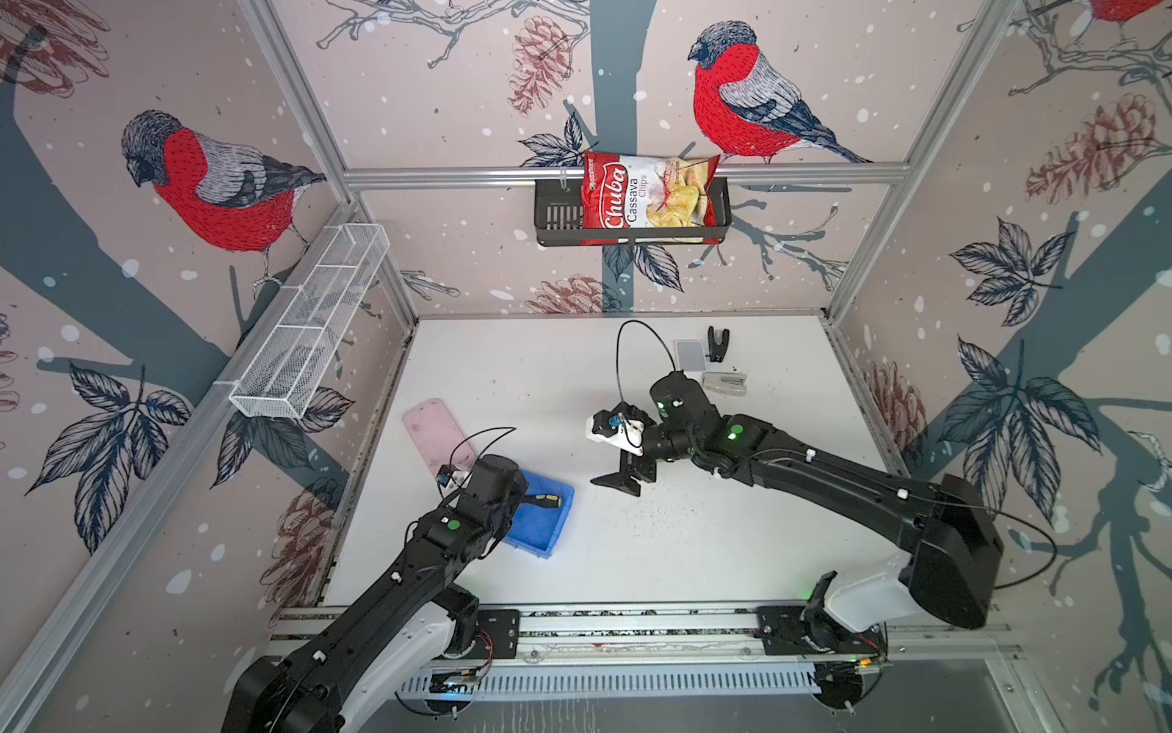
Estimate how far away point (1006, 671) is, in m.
0.71
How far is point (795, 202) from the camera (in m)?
1.03
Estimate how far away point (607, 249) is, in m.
1.13
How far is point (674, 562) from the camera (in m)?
0.84
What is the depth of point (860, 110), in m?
0.88
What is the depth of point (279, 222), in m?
0.80
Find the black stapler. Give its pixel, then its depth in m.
(716, 351), 1.122 m
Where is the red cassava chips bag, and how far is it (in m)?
(621, 190), 0.892 m
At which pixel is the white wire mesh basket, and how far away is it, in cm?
(312, 313), 80.9 cm
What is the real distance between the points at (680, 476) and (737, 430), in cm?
37.6
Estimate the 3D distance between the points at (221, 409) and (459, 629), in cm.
46.2
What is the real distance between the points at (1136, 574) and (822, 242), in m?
0.78
